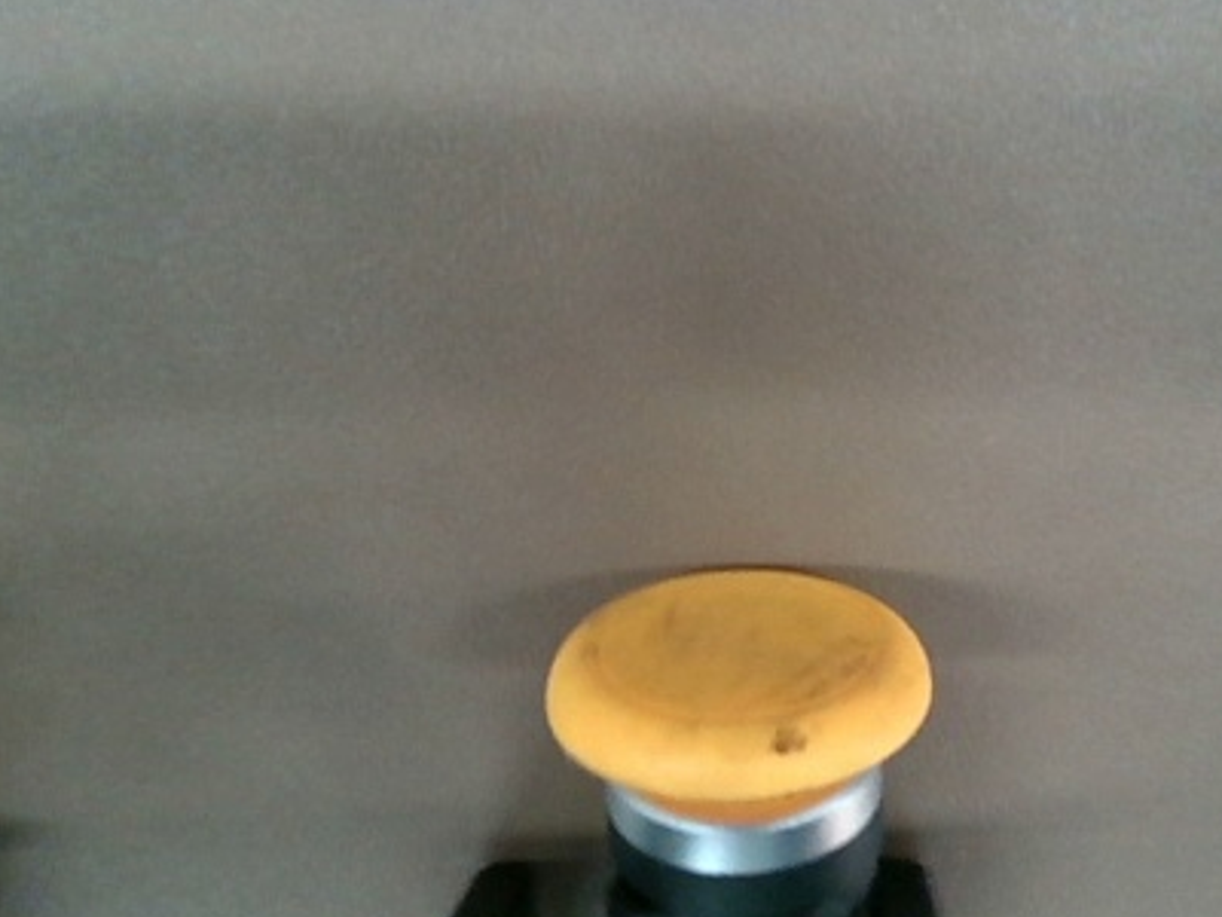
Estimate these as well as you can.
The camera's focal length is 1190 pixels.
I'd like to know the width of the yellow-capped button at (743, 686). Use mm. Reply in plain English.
Edge to edge, the yellow-capped button at (743, 686) spans 38 millimetres.
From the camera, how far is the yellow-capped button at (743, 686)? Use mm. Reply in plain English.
The range from the camera to the yellow-capped button at (743, 686) is 116 millimetres.
